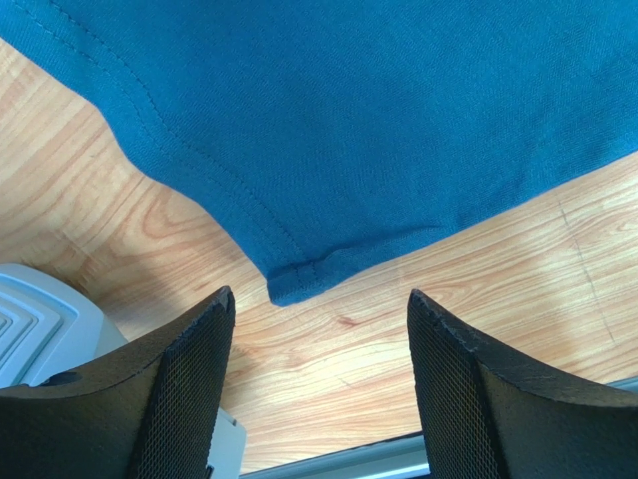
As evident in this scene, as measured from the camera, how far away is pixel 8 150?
0.480 ft

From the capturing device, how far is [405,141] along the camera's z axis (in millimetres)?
126

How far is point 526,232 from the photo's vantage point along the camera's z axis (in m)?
0.141

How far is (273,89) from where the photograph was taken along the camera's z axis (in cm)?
12.1

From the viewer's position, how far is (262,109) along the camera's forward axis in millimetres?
125

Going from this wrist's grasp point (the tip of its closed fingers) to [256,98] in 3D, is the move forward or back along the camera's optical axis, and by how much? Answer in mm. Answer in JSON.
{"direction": "back", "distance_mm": 25}

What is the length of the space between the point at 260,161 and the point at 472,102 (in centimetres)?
6.4

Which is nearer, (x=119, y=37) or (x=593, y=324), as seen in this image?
(x=119, y=37)

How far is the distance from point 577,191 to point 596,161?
0.037 ft

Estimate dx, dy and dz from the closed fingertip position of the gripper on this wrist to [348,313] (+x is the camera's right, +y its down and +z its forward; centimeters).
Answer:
(1.2, 0.9, 2.5)

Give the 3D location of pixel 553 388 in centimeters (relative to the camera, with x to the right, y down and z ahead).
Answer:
(3.8, 2.4, 7.0)

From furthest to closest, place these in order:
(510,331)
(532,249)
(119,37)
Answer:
1. (510,331)
2. (532,249)
3. (119,37)

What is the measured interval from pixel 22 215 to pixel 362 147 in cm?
13.2

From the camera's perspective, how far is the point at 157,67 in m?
0.122

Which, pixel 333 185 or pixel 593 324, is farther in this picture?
pixel 593 324

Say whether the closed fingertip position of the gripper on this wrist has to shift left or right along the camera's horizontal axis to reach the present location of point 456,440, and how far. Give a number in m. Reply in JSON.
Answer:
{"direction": "right", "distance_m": 0.030}

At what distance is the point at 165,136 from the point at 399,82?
2.84 inches

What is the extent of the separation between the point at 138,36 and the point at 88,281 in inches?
4.29

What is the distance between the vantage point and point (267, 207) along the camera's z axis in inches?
5.73

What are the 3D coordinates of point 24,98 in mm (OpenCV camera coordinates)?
(-91, -44, 134)

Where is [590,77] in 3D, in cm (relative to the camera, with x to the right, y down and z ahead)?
(7.0, -4.2, 11.0)

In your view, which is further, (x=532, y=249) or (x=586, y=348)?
(x=586, y=348)

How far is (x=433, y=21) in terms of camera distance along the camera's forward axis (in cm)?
10.6

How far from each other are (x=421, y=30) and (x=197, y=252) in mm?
108

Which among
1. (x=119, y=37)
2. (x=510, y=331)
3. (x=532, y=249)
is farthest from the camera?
(x=510, y=331)

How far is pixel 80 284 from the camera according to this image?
18.4 cm

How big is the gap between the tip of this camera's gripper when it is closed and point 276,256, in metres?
0.023
